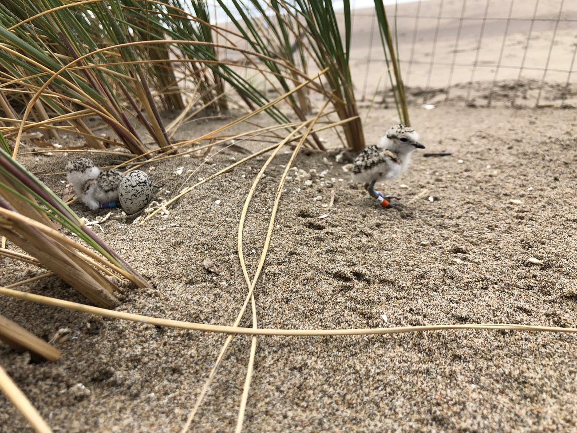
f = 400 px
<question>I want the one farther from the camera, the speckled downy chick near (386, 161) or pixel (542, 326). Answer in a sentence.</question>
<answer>Measured from the camera, the farther of the speckled downy chick near (386, 161) and pixel (542, 326) is the speckled downy chick near (386, 161).</answer>
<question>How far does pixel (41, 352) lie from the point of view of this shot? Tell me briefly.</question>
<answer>Pixel (41, 352) appears at a camera distance of 14.6 centimeters.</answer>
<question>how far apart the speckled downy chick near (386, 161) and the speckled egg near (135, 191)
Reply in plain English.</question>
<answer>Straight-line distance, the speckled downy chick near (386, 161) to the speckled egg near (135, 191): 16.6 centimeters.</answer>
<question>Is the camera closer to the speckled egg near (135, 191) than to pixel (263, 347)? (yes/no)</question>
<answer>no</answer>
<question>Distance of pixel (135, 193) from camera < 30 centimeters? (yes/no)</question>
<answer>yes</answer>
